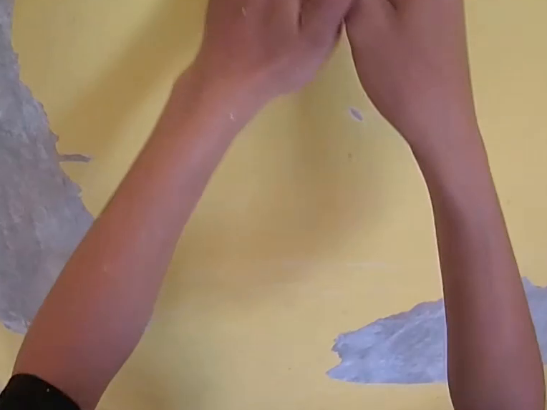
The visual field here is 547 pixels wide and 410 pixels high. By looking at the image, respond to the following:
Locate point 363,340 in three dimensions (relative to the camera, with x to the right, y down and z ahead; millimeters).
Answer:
(144, 208, 651)

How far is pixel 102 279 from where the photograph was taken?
0.821 feet

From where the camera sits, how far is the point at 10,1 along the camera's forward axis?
287 millimetres

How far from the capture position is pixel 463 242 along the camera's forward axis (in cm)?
22.3

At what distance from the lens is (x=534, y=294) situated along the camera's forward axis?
0.541 meters

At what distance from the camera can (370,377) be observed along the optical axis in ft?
2.426

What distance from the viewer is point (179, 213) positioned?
0.262 meters

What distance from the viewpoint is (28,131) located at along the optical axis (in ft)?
1.256

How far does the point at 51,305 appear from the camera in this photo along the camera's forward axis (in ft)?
0.851

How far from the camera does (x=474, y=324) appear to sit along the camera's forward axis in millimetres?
239

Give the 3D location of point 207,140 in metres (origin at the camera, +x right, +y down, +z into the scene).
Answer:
(-0.037, -0.037, 0.248)

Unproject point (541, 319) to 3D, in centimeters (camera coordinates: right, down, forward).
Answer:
(44.1, 18.2, 59.7)
